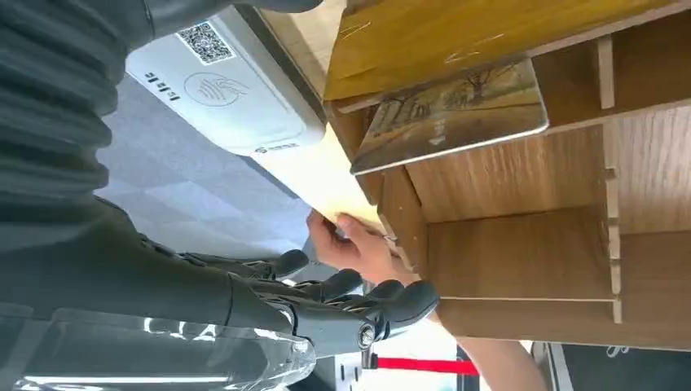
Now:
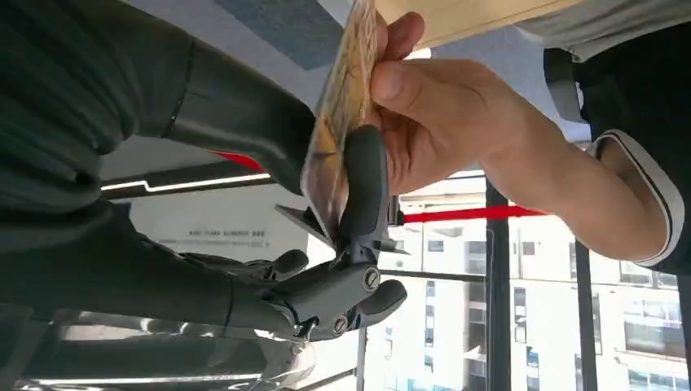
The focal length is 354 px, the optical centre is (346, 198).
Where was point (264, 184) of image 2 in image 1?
hidden
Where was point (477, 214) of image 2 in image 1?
[450, 369]
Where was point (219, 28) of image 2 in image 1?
[218, 159]
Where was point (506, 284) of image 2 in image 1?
out of view
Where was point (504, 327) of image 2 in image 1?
out of view
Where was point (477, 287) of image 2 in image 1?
out of view
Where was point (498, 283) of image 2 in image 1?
out of view
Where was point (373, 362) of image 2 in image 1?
out of view
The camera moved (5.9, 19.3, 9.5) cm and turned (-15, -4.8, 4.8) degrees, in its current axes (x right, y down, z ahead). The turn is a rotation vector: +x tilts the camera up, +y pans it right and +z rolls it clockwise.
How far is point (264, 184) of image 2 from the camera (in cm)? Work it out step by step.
Same point in image 1: hidden, so can't triangulate
Depth by eye: about 351.1 cm
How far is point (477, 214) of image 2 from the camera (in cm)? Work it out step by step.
Same point in image 1: (450, 369)
Lens distortion: small
With the camera's turn undone = (450, 369) rotated by (15, 4.8, -4.8) degrees = (483, 259)
Parallax in y = 259 - 214 = 45 px
Pixels from centre = 259 - 198 = 61 px
Depth = (focal length * move down - pixels from centre * move ahead) / parallax = (354 * 19.3 - 61 * 9.5) / 45 = (6832.2 - 579.5) / 45 = 6252.7 / 45 = 138.9 cm
